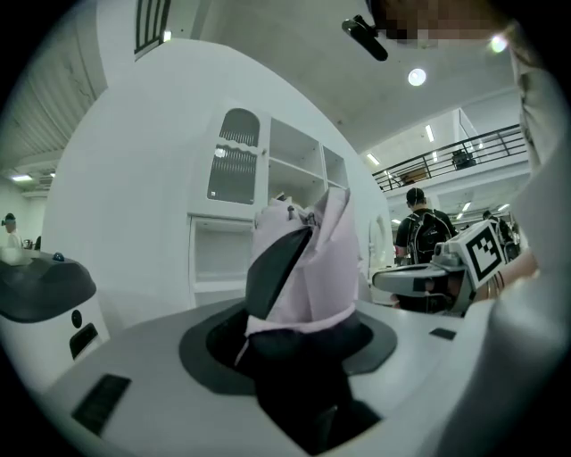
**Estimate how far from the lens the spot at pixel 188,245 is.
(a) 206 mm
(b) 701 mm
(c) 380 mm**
c

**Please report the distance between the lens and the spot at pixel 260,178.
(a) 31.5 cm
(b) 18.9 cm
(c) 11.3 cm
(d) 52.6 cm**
d

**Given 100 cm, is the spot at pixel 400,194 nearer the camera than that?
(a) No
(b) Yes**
a

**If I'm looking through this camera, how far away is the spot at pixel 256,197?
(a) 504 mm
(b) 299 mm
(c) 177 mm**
a

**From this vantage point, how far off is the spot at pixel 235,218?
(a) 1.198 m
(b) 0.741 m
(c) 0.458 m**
c

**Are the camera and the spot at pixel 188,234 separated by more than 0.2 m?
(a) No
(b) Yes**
b

